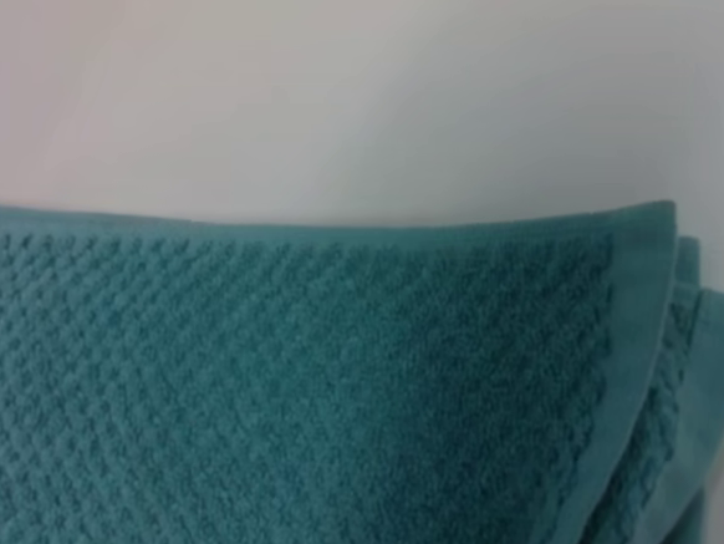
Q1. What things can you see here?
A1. I can see teal towelling fabric and a plain pale surface.

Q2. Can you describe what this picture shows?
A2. It shows teal textured towels with smooth hems, folded or layered together, against a plain pale surface.

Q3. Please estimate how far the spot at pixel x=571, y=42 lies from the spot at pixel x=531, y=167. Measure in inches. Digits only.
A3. 1.5

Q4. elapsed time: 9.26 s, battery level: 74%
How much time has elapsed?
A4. The elapsed time is 9.26 s.

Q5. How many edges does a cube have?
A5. Twelve edges

